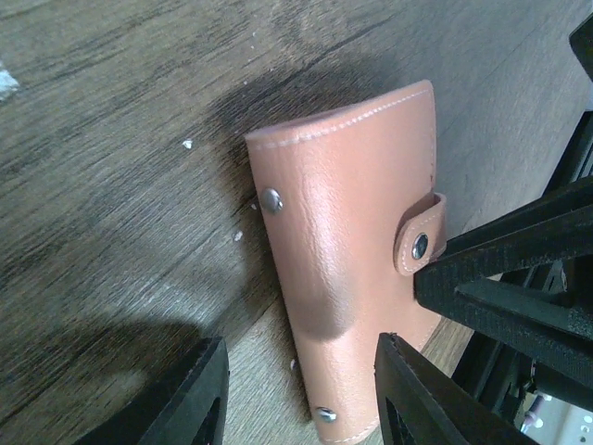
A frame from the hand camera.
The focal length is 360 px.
Seen from the camera, point (359, 127) lies at a depth of 0.097 m.
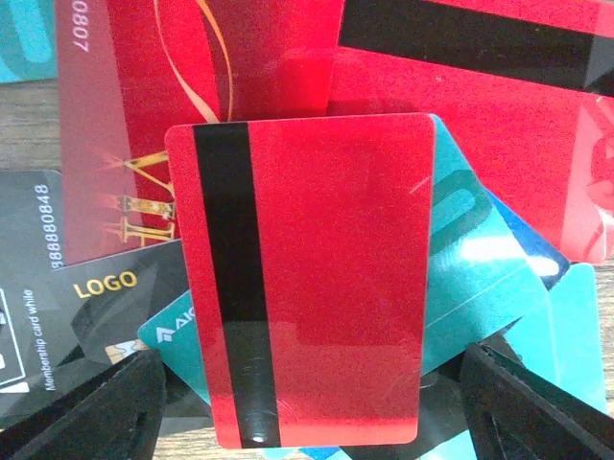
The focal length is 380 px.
Seen from the camera, point (157, 382) lies at a depth of 0.091 m.
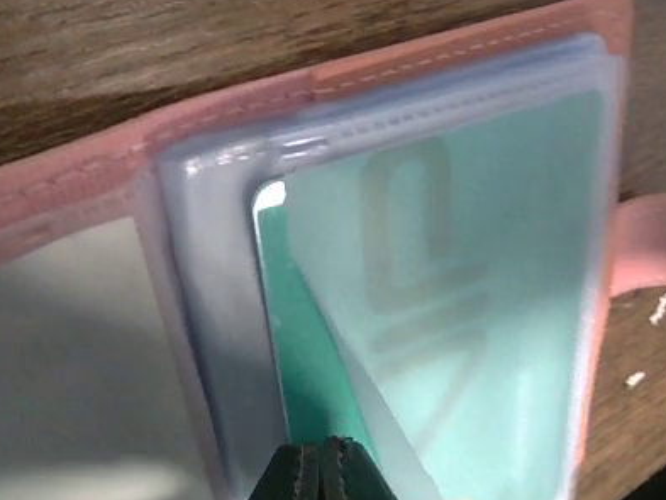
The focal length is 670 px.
Seen from the camera, point (449, 105) lies at a depth of 0.085 m.
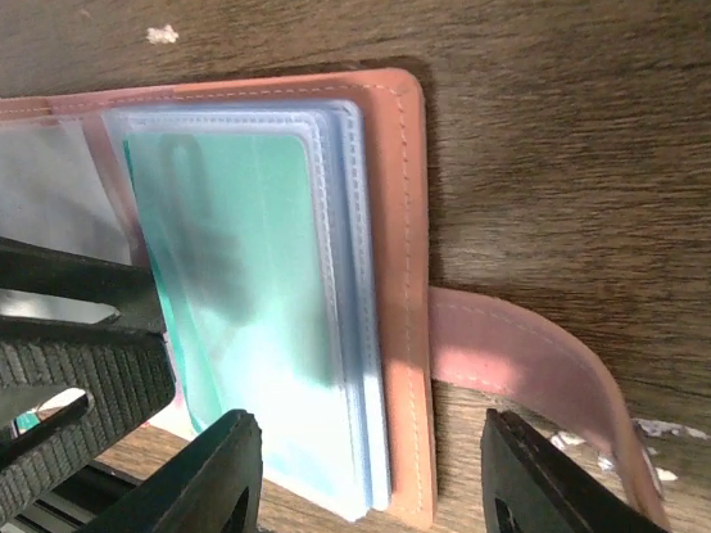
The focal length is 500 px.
Seen from the camera, point (365, 121) lies at a depth of 0.088 m.
